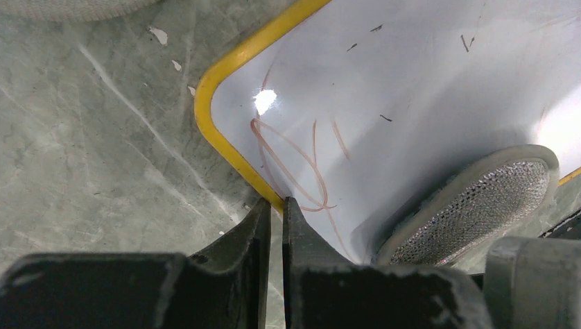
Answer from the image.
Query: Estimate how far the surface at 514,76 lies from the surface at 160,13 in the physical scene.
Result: 6.4in.
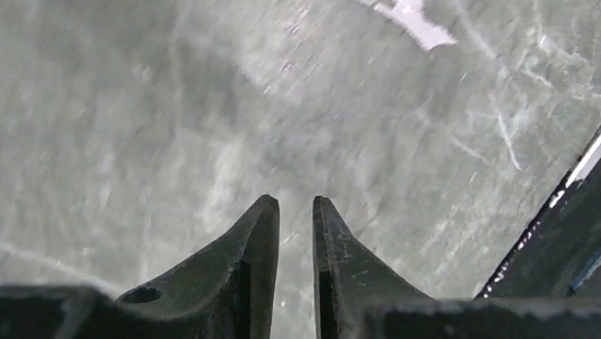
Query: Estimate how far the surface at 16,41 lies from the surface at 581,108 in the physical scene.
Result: 9.0in.
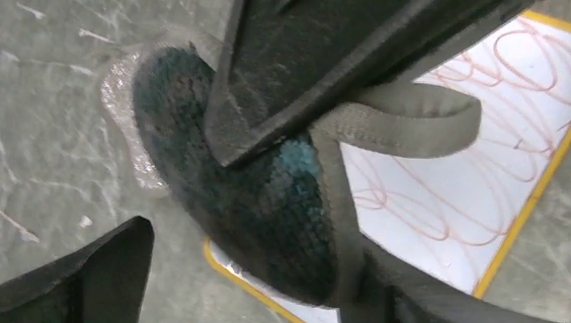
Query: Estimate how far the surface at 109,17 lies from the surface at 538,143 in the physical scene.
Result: 16.6in.
